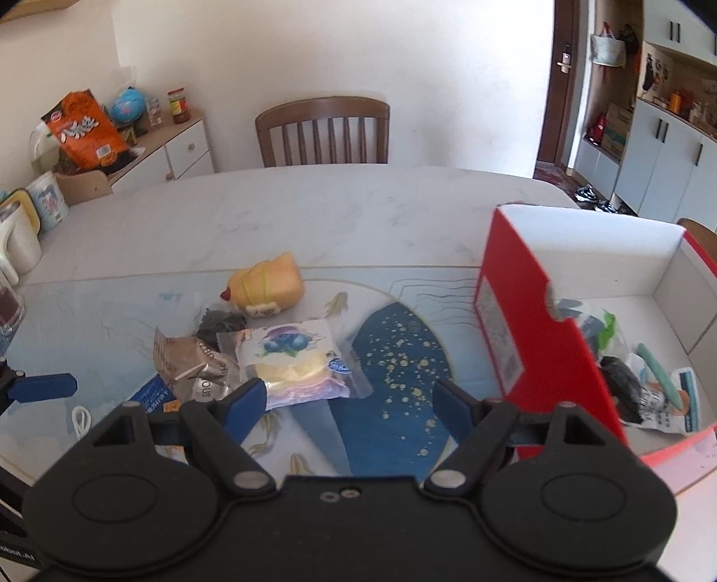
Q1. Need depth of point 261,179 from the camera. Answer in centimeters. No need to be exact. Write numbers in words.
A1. fifty-four centimetres

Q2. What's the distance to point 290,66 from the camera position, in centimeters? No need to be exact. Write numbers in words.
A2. ninety-one centimetres

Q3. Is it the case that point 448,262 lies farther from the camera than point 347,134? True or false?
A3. false

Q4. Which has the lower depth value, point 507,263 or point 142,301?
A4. point 507,263

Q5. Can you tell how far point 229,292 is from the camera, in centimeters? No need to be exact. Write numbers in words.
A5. twenty-nine centimetres

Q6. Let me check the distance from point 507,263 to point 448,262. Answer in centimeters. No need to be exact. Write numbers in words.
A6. thirteen centimetres

